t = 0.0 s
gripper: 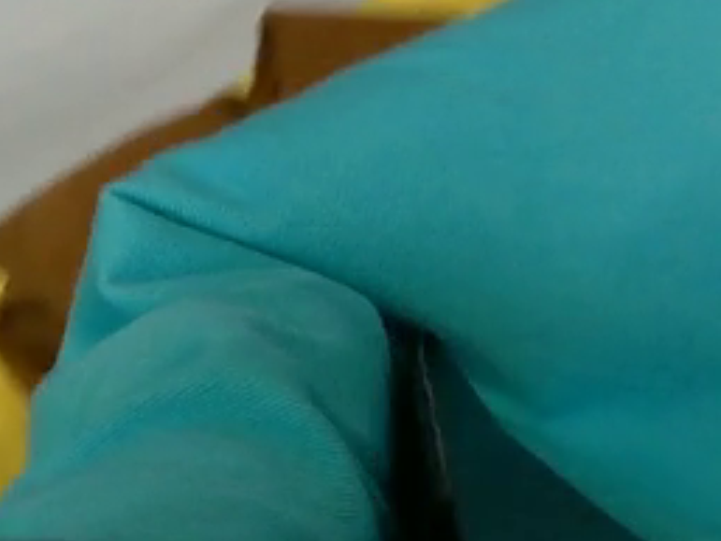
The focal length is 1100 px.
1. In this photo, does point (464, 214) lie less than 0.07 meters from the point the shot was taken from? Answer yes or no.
No.
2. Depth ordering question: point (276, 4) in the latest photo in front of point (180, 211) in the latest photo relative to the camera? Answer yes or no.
No.
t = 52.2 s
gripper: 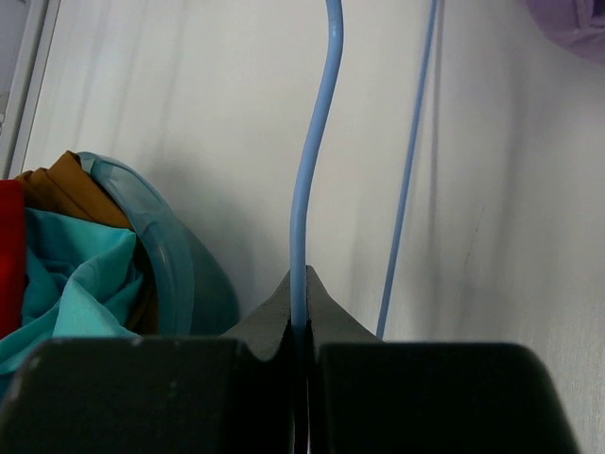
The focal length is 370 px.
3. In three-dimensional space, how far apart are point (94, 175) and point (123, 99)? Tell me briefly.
Roughly 0.233 meters.
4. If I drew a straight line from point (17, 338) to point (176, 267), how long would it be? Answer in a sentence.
It comes to 0.085 meters.
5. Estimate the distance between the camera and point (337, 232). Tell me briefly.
Somewhere near 0.246 meters.
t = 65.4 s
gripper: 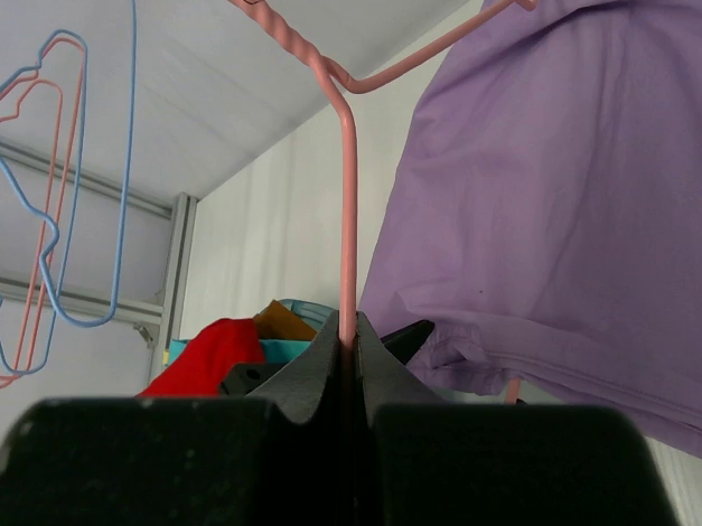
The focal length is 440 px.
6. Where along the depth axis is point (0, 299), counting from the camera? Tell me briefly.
0.676 meters or so.
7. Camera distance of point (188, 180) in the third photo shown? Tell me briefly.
About 0.951 meters from the camera.
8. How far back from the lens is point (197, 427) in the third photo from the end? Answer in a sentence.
I'd say 0.097 meters.
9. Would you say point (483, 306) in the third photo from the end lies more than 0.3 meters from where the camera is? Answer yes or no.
No.
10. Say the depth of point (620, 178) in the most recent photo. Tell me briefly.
Roughly 0.225 meters.
